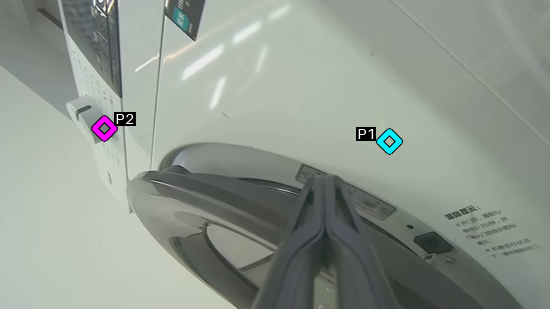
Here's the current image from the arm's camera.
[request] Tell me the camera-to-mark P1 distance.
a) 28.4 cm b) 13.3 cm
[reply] b
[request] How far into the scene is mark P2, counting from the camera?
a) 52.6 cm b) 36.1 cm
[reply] b
